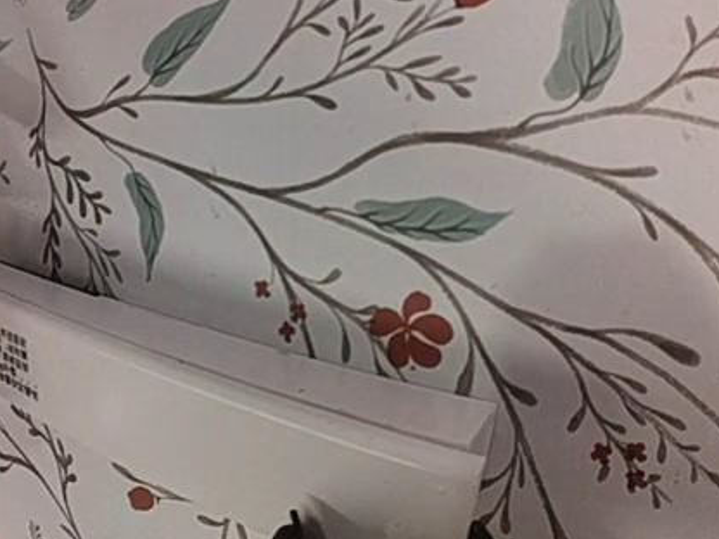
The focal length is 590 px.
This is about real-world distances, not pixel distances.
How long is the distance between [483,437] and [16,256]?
0.150m

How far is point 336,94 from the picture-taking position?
116mm

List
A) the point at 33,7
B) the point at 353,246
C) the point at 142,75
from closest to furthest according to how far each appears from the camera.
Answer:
the point at 353,246
the point at 142,75
the point at 33,7

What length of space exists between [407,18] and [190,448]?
9.1cm

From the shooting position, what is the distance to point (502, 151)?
0.337 ft

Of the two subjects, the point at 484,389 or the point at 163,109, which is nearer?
the point at 484,389

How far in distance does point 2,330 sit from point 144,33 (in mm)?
82

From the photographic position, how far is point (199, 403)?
0.097m

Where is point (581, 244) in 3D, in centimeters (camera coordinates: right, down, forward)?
(3.9, -0.4, 9.8)

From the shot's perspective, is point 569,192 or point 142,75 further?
point 142,75

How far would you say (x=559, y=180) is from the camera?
0.099 m

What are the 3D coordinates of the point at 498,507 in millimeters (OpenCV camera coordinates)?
(27, 46, 106)

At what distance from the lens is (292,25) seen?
119 mm

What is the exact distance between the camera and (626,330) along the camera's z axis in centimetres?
9.5

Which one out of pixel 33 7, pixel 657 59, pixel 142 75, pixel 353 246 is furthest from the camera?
pixel 33 7

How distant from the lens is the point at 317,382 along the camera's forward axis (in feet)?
0.331

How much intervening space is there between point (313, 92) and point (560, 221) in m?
0.056

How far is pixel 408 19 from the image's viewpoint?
10.8 cm

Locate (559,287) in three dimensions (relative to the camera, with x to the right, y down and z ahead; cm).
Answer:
(3.5, 0.3, 10.0)

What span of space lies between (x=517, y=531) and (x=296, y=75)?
103 millimetres

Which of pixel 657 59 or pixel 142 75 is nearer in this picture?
pixel 657 59

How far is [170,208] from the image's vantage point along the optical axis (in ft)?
0.441
